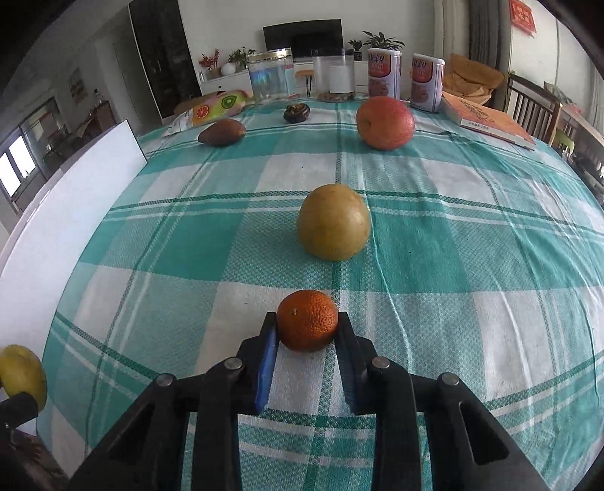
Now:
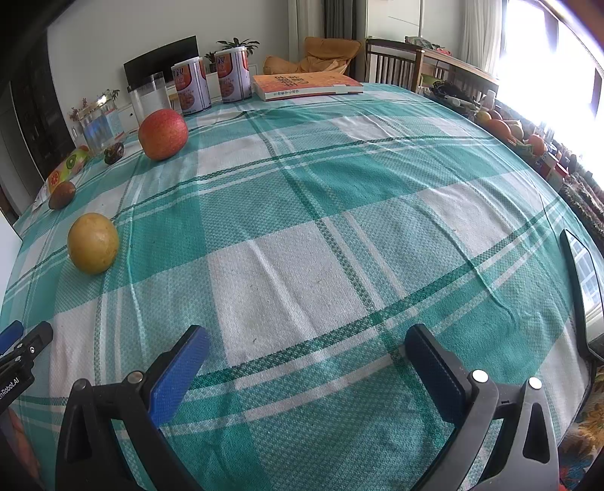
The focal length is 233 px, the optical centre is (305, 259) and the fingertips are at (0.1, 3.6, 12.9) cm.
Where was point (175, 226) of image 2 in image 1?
[432, 244]
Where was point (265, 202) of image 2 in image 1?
[505, 256]
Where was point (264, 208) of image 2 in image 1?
[506, 263]
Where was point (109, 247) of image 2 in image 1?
[365, 238]
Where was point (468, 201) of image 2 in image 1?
[601, 305]
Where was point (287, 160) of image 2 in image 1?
[509, 216]
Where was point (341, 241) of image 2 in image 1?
[548, 316]
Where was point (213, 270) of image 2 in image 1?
[479, 311]
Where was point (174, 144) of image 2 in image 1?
[401, 142]
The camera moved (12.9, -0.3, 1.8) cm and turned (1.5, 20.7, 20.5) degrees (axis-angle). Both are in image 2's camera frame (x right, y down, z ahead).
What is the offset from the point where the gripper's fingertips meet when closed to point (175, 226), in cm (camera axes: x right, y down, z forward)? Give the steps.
Match in image 1: (432, 244)
Lens distortion: too large to triangulate
Estimated depth ≈ 16.2 cm
Right of the camera ≈ -10.3 cm
Down from the camera ≈ -2.6 cm
From the fingertips = (right, down, depth) - fingertips = (-10.3, -2.6, 16.2) - (0.1, 3.6, 12.9) = (-10.4, -6.2, 3.3) cm
If I closed now, would that point be between the fingertips? no
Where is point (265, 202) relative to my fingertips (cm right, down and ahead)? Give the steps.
Match in image 1: (505, 256)
Lens distortion: too large to triangulate
Estimated depth ≈ 17.3 cm
Right of the camera ≈ -3.0 cm
Down from the camera ≈ -4.4 cm
From the fingertips = (right, down, depth) - fingertips = (-3.0, -4.4, 17.3) - (0.1, 3.6, 12.9) = (-3.1, -8.0, 4.4) cm
If I closed now, would that point be between the fingertips? no
